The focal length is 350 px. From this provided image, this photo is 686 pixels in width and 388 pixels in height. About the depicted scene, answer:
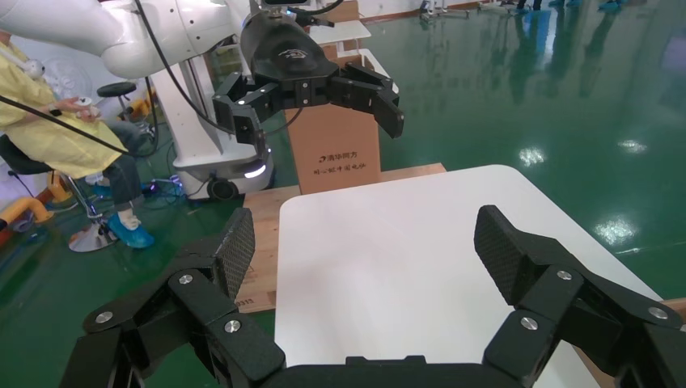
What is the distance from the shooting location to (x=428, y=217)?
61.8cm

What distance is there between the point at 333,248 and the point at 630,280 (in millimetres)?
420

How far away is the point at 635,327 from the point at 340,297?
1.438 ft

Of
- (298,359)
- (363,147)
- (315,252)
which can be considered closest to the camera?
(298,359)

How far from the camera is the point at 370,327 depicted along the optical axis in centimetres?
46.0

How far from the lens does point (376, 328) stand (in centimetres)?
45.8

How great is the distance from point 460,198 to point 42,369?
60.18 inches

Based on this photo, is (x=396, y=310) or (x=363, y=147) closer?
(x=396, y=310)

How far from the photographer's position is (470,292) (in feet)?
1.600

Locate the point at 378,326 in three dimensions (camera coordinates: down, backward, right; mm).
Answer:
(168, -461, 43)

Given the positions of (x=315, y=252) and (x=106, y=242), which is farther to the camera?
(x=106, y=242)

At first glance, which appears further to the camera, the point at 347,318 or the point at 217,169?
the point at 217,169

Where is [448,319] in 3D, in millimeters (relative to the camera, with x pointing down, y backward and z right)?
(159, -458, 134)

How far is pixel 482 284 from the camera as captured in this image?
497 millimetres

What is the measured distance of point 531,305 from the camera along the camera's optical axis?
0.086 m

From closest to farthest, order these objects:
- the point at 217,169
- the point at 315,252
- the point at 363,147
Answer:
the point at 315,252 → the point at 363,147 → the point at 217,169

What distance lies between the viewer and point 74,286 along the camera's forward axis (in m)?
1.532

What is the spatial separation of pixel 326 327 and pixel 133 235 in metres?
1.506

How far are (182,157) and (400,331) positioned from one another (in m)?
1.480

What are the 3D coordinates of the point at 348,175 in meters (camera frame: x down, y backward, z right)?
(-0.081, -1.290, 0.011)

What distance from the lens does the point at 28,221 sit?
1934mm

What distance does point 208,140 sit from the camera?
159.6 cm

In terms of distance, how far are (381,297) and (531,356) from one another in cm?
43.9
